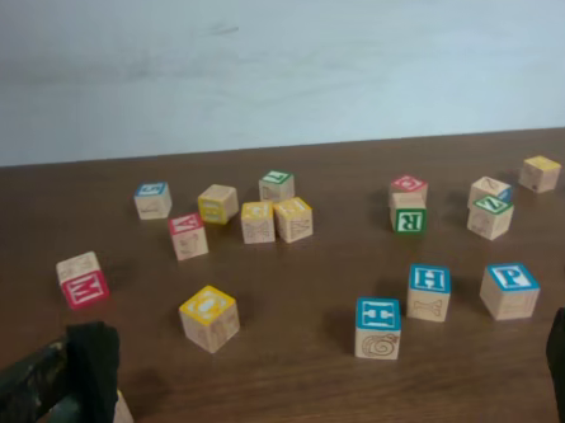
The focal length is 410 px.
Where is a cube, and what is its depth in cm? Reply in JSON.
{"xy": [511, 288], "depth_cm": 30.9}
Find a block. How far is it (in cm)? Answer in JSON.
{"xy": [377, 335], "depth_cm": 27.9}
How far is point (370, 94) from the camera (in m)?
0.604
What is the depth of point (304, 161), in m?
0.579
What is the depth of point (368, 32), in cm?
56.0
